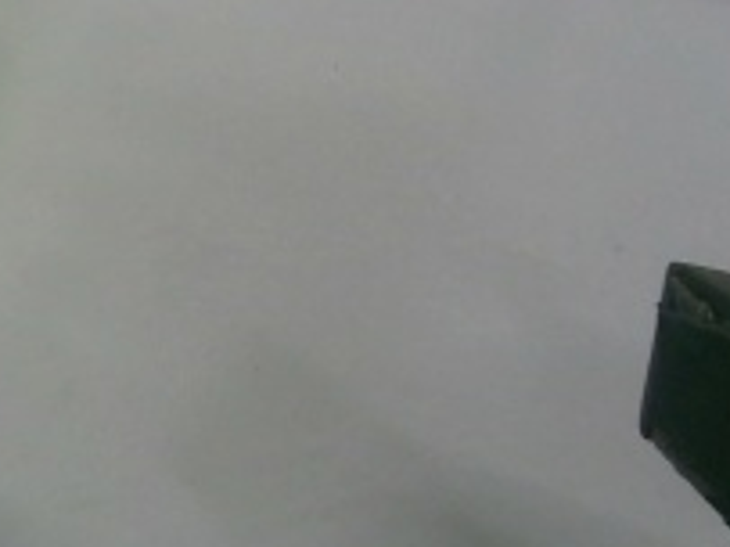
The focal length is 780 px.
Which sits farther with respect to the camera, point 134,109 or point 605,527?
point 134,109

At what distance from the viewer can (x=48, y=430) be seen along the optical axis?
0.133 meters

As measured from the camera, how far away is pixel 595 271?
0.161 metres

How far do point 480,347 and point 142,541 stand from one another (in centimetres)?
6.9

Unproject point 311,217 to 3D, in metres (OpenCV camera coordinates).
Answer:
(-0.011, -0.012, 0.161)

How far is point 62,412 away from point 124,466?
0.016 meters

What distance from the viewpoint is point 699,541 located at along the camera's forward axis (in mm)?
136

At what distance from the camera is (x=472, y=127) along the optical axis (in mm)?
177

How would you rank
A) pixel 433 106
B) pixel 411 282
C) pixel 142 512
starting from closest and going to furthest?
1. pixel 142 512
2. pixel 411 282
3. pixel 433 106

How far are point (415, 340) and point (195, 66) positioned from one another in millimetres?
85

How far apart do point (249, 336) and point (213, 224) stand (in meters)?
0.027

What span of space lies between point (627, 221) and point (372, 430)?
70 millimetres

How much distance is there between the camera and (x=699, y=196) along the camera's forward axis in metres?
0.172

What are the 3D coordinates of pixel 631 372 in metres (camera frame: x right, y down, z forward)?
(0.047, 0.018, 0.150)

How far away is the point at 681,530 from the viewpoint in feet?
0.449

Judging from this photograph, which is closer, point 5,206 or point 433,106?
point 5,206

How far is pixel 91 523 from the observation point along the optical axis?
0.126m

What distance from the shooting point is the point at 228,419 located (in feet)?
0.452

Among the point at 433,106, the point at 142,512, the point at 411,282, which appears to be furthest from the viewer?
the point at 433,106

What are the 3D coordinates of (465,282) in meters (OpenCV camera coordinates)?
(0.019, 0.002, 0.157)

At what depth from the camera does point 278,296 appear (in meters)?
0.151

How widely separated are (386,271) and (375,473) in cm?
4.0

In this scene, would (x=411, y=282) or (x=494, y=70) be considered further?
(x=494, y=70)
